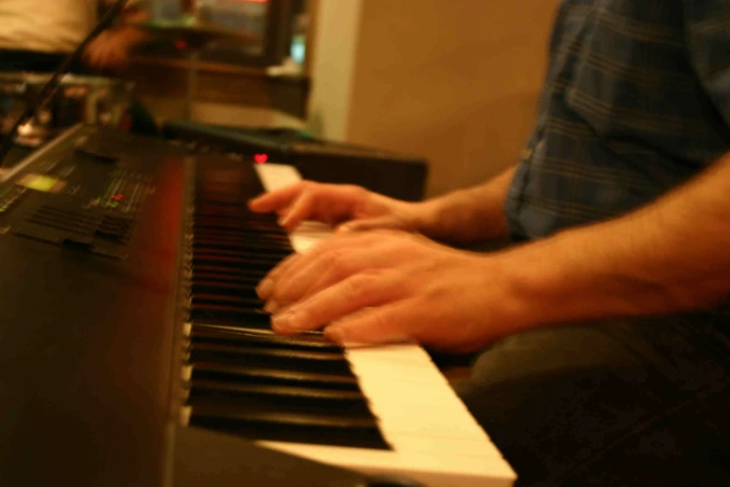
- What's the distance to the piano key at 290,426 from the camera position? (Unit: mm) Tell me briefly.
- From the lens, the piano key at 290,426 is about 496 mm away.
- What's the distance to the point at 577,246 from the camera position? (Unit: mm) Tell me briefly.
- From the lens, the point at 577,246 is about 622 mm away.
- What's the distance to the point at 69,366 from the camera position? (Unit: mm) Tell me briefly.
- From the lens, the point at 69,366 is about 489 mm away.
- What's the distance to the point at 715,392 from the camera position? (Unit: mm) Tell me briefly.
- From the lens, the point at 715,392 is about 662 mm away.
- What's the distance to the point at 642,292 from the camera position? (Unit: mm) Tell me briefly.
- From the lens, the point at 642,292 is about 611 mm away.
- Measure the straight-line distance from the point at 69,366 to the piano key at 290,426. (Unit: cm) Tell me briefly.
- The 3D distance between the point at 69,366 and the piano key at 290,426 comes to 10.0 cm.
